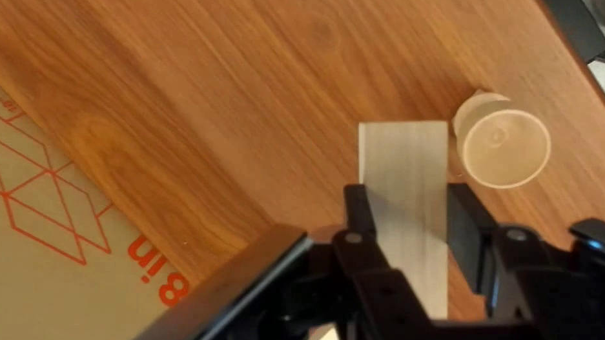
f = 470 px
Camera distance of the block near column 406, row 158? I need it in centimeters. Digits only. 17.7
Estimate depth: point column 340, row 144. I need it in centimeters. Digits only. 34.6
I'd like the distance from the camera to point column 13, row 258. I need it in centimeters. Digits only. 32.5
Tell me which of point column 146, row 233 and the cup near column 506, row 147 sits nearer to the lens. cup near column 506, row 147
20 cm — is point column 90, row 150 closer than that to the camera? no
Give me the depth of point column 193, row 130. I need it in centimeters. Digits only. 36.3
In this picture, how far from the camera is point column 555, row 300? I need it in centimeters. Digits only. 9.2
